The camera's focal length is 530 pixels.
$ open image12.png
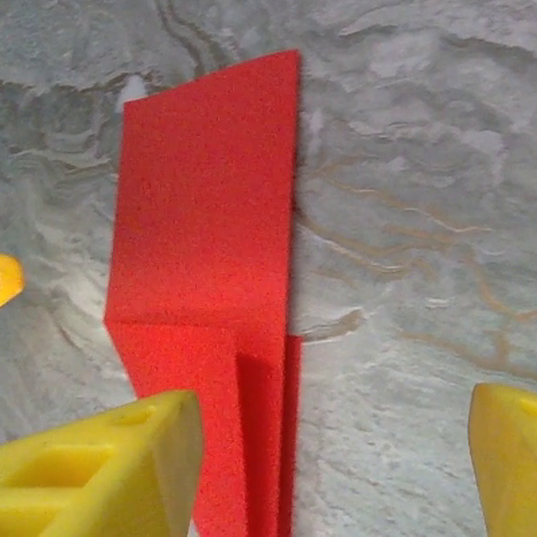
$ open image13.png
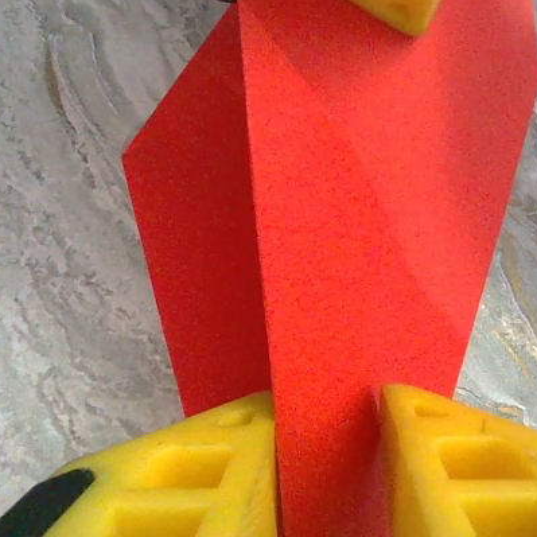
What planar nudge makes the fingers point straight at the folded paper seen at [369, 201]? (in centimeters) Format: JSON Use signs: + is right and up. {"right_cm": 0.6, "up_cm": 3.4}
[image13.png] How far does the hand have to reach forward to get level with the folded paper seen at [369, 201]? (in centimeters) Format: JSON {"answer_cm": 1.7}
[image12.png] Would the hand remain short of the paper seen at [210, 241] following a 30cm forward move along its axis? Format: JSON {"answer": false}
